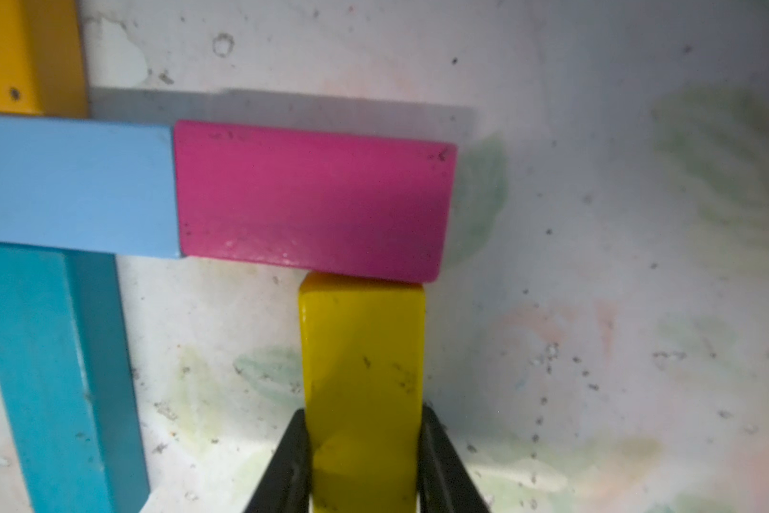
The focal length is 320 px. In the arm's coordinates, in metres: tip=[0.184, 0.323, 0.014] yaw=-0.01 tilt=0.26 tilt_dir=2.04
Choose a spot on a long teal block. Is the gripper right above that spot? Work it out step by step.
Long teal block: pixel (52, 361)
Spot straight below the gripper: (354, 417)
Error right in the picture ≈ -0.083 m
Error up in the picture ≈ 0.018 m
Picture right, in the arm's axes = (cos(yaw), sin(yaw)) = (cos(-0.01), sin(-0.01)) = (1.000, -0.010)
Picture up, in the arm's axes = (-sin(yaw), cos(yaw)) = (0.010, 1.000)
Move = error right * picture right + error up * picture up = -0.083 * (1.000, -0.010) + 0.018 * (0.010, 1.000) = (-0.083, 0.019) m
Goal = tip + move = (0.184, 0.323) + (-0.083, 0.019) = (0.101, 0.342) m
Distance to move = sqrt((-0.083)^2 + 0.019^2) = 0.085 m
Lined up (within 0.02 m)? 0.085 >= 0.02, so no
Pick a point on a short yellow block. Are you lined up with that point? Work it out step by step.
Short yellow block: pixel (360, 337)
Spot straight below the gripper: (354, 417)
Error right in the picture ≈ 0.003 m
Error up in the picture ≈ 0.032 m
Picture right, in the arm's axes = (cos(yaw), sin(yaw)) = (cos(-0.01), sin(-0.01)) = (1.000, -0.010)
Picture up, in the arm's axes = (-sin(yaw), cos(yaw)) = (0.010, 1.000)
Move = error right * picture right + error up * picture up = 0.003 * (1.000, -0.010) + 0.032 * (0.010, 1.000) = (0.003, 0.032) m
Goal = tip + move = (0.184, 0.323) + (0.003, 0.032) = (0.187, 0.355) m
Distance to move = sqrt(0.003^2 + 0.032^2) = 0.032 m
Lined up (within 0.02 m)? 0.032 >= 0.02, so no
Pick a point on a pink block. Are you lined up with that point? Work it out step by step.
Pink block: pixel (313, 198)
Spot straight below the gripper: (354, 417)
Error right in the picture ≈ -0.008 m
Error up in the picture ≈ 0.062 m
Picture right, in the arm's axes = (cos(yaw), sin(yaw)) = (cos(-0.01), sin(-0.01)) = (1.000, -0.010)
Picture up, in the arm's axes = (-sin(yaw), cos(yaw)) = (0.010, 1.000)
Move = error right * picture right + error up * picture up = -0.008 * (1.000, -0.010) + 0.062 * (0.010, 1.000) = (-0.007, 0.062) m
Goal = tip + move = (0.184, 0.323) + (-0.007, 0.062) = (0.177, 0.385) m
Distance to move = sqrt((-0.007)^2 + 0.062^2) = 0.062 m
Lined up (within 0.02 m)? 0.062 >= 0.02, so no
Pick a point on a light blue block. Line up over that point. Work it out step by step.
Light blue block: pixel (57, 184)
Spot straight below the gripper: (354, 417)
Error right in the picture ≈ -0.068 m
Error up in the picture ≈ 0.064 m
Picture right, in the arm's axes = (cos(yaw), sin(yaw)) = (cos(-0.01), sin(-0.01)) = (1.000, -0.010)
Picture up, in the arm's axes = (-sin(yaw), cos(yaw)) = (0.010, 1.000)
Move = error right * picture right + error up * picture up = -0.068 * (1.000, -0.010) + 0.064 * (0.010, 1.000) = (-0.067, 0.065) m
Goal = tip + move = (0.184, 0.323) + (-0.067, 0.065) = (0.117, 0.388) m
Distance to move = sqrt((-0.067)^2 + 0.065^2) = 0.093 m
Already lined up (within 0.02 m)? 0.093 >= 0.02, so no
